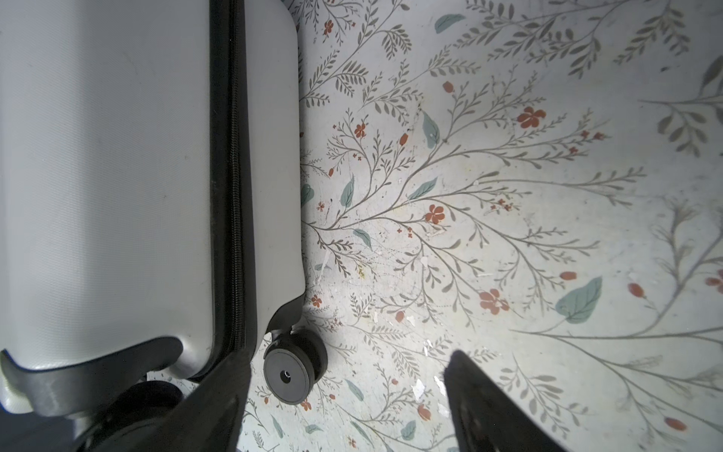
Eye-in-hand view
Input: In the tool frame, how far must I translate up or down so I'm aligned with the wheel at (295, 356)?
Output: It's 14.0 cm down.
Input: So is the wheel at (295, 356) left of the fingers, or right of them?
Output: Going by the photo, left.
